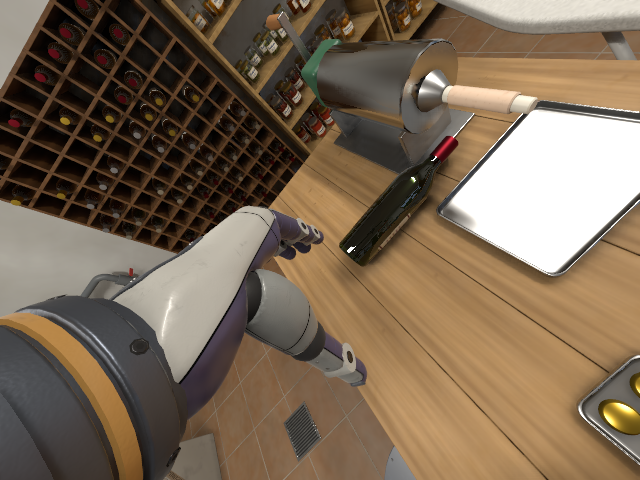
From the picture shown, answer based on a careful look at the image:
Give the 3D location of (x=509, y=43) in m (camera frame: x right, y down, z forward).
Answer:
(1.195, -1.239, 1.441)

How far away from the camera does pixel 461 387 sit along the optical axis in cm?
33.7

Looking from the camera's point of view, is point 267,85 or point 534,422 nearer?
point 534,422

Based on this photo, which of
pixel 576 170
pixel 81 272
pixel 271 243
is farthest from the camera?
pixel 81 272

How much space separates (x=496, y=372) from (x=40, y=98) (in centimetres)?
211.2

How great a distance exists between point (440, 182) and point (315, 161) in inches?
15.62

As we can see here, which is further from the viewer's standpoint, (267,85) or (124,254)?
(124,254)

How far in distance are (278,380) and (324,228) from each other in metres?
1.365

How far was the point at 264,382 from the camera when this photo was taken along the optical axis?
5.199 feet

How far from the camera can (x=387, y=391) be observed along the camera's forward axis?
389mm

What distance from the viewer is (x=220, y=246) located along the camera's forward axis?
0.312ft

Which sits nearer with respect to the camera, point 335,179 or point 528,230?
point 528,230

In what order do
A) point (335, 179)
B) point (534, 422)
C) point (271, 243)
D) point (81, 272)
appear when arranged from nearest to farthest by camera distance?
point (271, 243)
point (534, 422)
point (335, 179)
point (81, 272)

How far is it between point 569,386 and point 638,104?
416mm

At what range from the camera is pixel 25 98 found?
1092 mm

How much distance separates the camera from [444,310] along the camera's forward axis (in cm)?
38.4

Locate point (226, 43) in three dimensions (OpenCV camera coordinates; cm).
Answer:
(-58.9, -123.7, 143.9)

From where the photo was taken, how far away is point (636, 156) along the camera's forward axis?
31.6 centimetres

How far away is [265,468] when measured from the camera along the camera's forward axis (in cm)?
135.9

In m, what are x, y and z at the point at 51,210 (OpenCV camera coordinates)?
(-1.484, -0.163, 1.263)

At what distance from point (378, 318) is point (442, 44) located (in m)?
0.459

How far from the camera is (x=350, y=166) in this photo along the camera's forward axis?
2.083ft

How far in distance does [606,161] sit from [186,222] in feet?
6.400
